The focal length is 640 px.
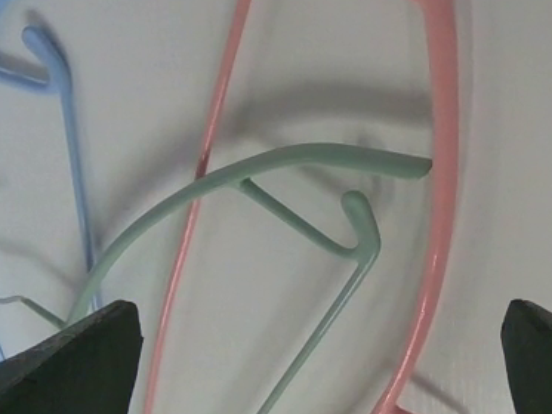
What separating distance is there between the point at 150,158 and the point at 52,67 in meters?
0.059

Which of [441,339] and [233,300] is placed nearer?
[441,339]

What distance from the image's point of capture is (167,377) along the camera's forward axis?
34.8cm

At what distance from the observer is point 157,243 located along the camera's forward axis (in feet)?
1.000

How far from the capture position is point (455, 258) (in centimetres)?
22.5

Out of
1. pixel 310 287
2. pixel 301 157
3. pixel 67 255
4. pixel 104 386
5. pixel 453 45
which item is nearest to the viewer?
pixel 104 386

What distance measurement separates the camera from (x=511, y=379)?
13.7cm

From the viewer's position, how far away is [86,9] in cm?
26.7

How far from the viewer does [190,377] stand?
337mm

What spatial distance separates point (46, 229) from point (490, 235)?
9.27 inches

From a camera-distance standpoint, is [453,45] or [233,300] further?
[233,300]

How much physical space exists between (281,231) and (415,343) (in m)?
0.070

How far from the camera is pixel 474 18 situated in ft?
0.616

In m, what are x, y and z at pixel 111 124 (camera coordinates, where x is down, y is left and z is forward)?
(-0.036, 0.071, 0.288)

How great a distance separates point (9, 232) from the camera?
36.7cm

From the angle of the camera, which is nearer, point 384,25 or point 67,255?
point 384,25

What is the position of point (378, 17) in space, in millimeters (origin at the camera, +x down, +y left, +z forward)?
(-60, -33, 204)

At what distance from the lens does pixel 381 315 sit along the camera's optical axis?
25.3 cm

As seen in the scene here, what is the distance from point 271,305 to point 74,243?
11.8 cm

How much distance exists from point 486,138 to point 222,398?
202 mm

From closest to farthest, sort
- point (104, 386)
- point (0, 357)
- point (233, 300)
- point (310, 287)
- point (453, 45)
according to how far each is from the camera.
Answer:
point (104, 386)
point (453, 45)
point (310, 287)
point (233, 300)
point (0, 357)

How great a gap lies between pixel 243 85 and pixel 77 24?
82 mm

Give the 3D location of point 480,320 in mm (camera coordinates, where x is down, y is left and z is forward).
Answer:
(42, -76, 230)
